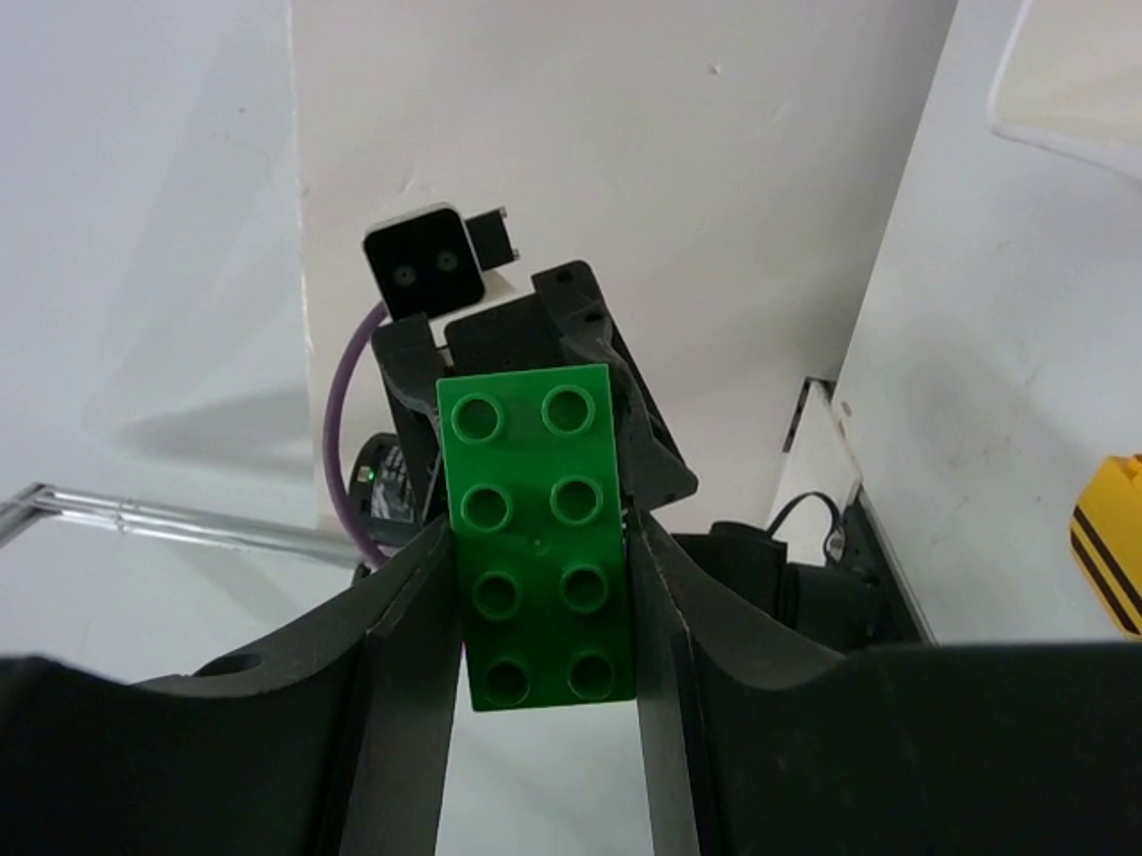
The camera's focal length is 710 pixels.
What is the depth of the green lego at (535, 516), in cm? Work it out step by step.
Physical size ≈ 6.0 cm
Endpoints: (522, 371), (552, 705)
Apparent size = sqrt((552 - 522)^2 + (705 - 371)^2) = 335 px
Distance = focal length * physical size / apparent size = 710 * 6.0 / 335 = 12.7 cm
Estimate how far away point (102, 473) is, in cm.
94.7
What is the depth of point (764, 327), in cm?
72.6
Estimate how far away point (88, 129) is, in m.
0.73
